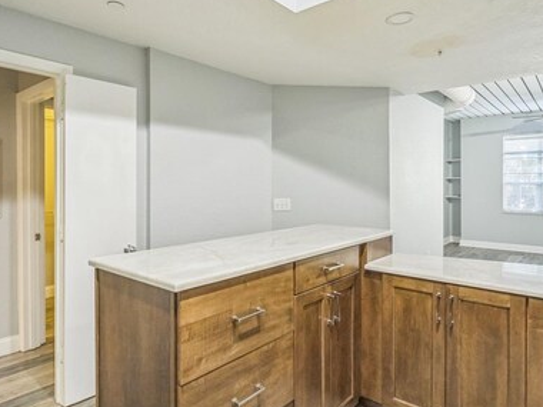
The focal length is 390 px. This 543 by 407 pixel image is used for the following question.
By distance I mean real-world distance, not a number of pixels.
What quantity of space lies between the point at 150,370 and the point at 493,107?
24.5 ft

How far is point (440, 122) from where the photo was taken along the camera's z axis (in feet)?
15.9

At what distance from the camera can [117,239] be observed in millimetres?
2618

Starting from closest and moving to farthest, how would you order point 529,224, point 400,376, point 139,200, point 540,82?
point 400,376
point 139,200
point 540,82
point 529,224

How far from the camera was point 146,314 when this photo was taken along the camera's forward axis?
1.42 metres

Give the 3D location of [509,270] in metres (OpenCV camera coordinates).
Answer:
(1.27, 0.36, 2.07)

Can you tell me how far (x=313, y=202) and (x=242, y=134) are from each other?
37.0 inches

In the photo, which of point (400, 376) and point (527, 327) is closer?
point (527, 327)

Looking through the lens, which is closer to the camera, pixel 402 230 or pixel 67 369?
pixel 67 369

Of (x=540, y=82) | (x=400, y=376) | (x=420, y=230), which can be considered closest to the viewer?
(x=400, y=376)

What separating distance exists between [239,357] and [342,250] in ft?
2.83

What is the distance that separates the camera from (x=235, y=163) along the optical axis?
3.38 m

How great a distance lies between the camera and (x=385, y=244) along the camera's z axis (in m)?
2.52

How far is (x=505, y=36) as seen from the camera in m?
2.37

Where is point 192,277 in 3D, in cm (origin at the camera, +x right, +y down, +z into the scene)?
(-27, 25, 136)

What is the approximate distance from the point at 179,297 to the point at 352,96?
2.91 m

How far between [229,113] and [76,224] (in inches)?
59.4

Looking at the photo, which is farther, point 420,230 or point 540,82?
point 540,82

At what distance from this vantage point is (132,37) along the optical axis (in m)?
2.56

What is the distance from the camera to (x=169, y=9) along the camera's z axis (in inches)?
82.7

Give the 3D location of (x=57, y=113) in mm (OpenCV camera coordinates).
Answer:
(-1335, -568, 2472)

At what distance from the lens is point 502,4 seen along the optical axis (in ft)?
6.40

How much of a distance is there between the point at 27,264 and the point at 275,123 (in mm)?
2433
